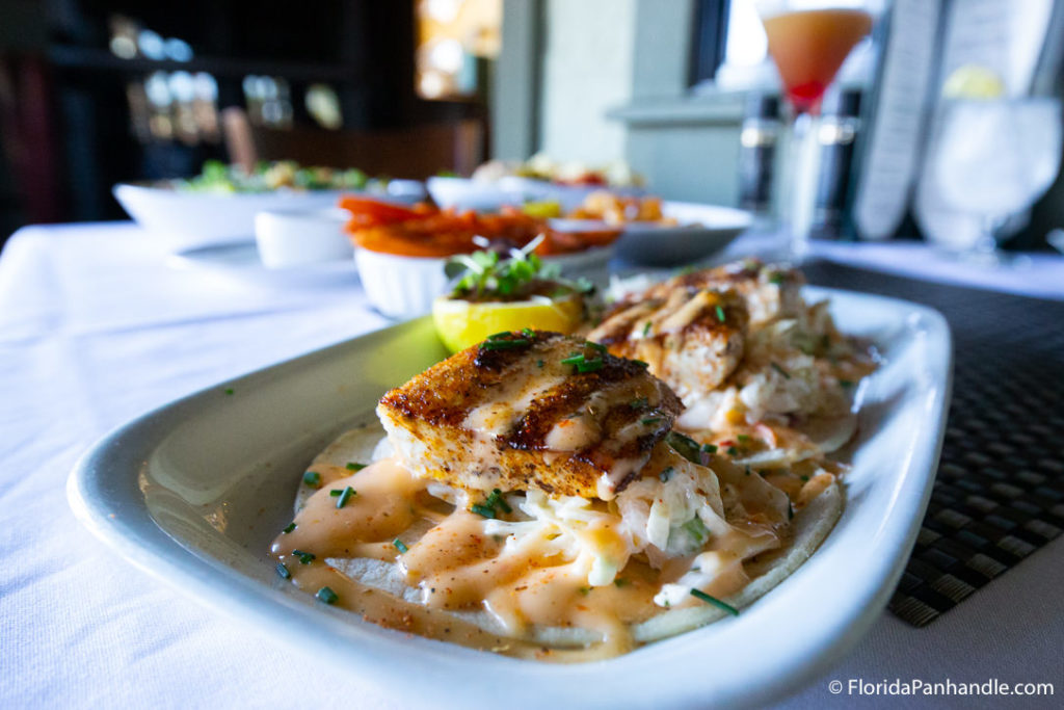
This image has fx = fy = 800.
> does the camera sit more than 0.5 m from the spot at pixel [477, 422]
Return JSON.
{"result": false}
> Find the distance between the bowl of green salad at [245, 199] and the camera. [m] Return JSON.
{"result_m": 0.54}
> What's the depth to the seared fish crust at [530, 416], in m? Return JSON.
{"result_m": 0.22}
